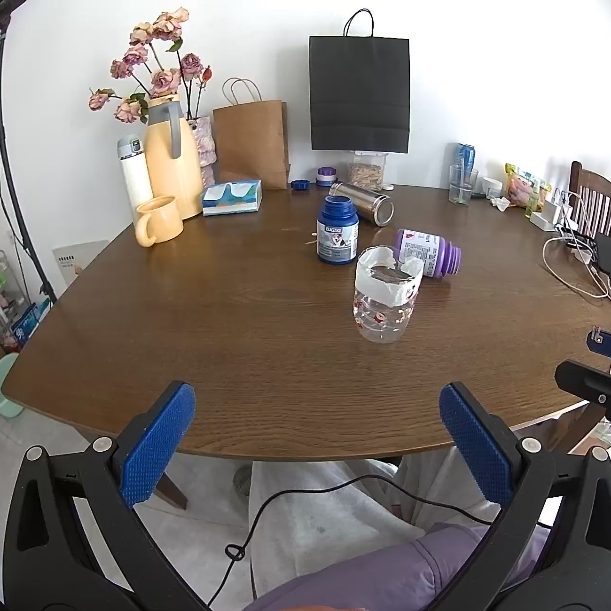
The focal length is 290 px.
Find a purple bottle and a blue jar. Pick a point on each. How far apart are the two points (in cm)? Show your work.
Purple bottle: at (429, 253), depth ≈ 38.4 cm
Blue jar: at (337, 231), depth ≈ 41.1 cm
Offset in the image plane ≈ 13.3 cm
Depth offset = 41.1 - 38.4 = 2.7 cm
Distance = sqrt(offset in the image plane^2 + depth offset^2) = sqrt(13.3^2 + 2.7^2) = 13.6 cm
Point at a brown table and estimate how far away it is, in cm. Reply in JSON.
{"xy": [224, 329], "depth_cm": 33.7}
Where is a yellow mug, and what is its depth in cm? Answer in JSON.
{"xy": [158, 226], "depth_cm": 50.8}
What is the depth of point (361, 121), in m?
0.616
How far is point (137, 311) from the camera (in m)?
0.362
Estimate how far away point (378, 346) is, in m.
0.315
